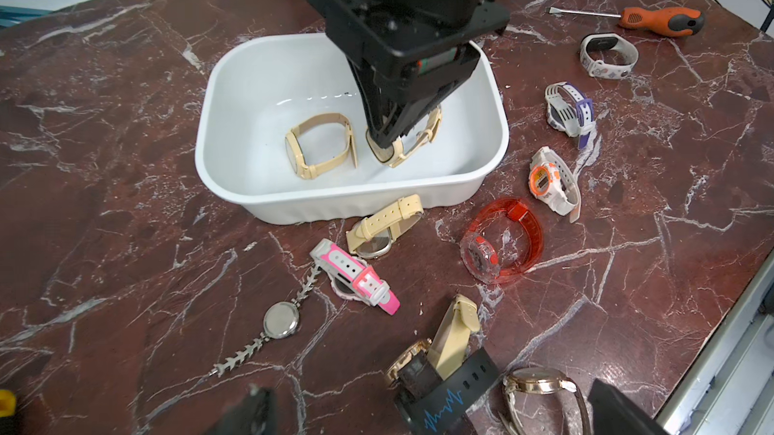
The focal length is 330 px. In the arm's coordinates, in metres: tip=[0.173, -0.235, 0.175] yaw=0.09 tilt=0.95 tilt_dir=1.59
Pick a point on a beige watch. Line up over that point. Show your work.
Beige watch: pixel (308, 172)
Where the gripper would land: (414, 397)
Offset right in the picture ≈ -0.101 m
Offset up in the picture ≈ 0.173 m
Picture right, in the arm's axes = (cos(yaw), sin(yaw)) = (cos(0.09), sin(0.09)) = (0.996, 0.090)
Picture up, in the arm's axes = (-sin(yaw), cos(yaw)) = (-0.090, 0.996)
Move = offset right × picture right + offset up × picture up = -0.101 × (0.996, 0.090) + 0.173 × (-0.090, 0.996) = (-0.116, 0.163) m
Goal = tip + move = (0.173, -0.235) + (-0.116, 0.163) = (0.057, -0.072) m
Distance to move = √((-0.116)² + 0.163²) = 0.200 m
Lined up to begin with (within 0.02 m)? 0.200 ≥ 0.02, so no
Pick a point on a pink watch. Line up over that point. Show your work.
Pink watch: pixel (347, 269)
Where the gripper would land: (414, 397)
Offset right in the picture ≈ -0.052 m
Offset up in the picture ≈ 0.080 m
Picture right, in the arm's axes = (cos(yaw), sin(yaw)) = (cos(0.09), sin(0.09)) = (0.996, 0.090)
Picture up, in the arm's axes = (-sin(yaw), cos(yaw)) = (-0.090, 0.996)
Move = offset right × picture right + offset up × picture up = -0.052 × (0.996, 0.090) + 0.080 × (-0.090, 0.996) = (-0.059, 0.075) m
Goal = tip + move = (0.173, -0.235) + (-0.059, 0.075) = (0.114, -0.160) m
Distance to move = √((-0.059)² + 0.075²) = 0.095 m
Lined up to begin with (within 0.02 m)? 0.095 ≥ 0.02, so no
